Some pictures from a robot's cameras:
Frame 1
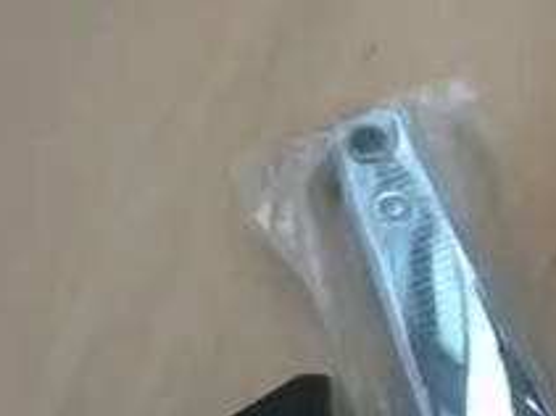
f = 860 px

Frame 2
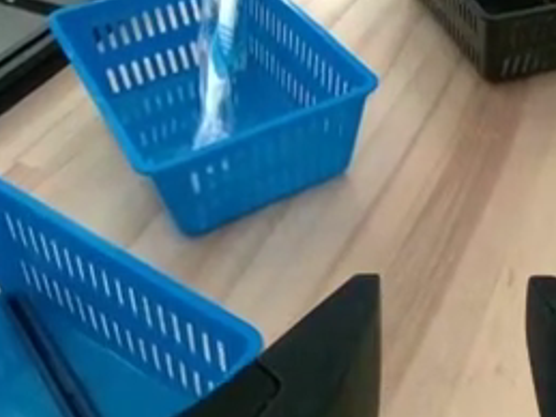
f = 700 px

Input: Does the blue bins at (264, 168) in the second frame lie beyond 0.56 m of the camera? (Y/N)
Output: N.
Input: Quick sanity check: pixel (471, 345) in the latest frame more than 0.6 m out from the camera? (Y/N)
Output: N.
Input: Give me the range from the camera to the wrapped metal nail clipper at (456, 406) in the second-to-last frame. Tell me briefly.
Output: Roughly 0.093 m from the viewpoint.
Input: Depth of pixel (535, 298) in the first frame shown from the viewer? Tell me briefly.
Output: Roughly 0.100 m from the viewpoint.
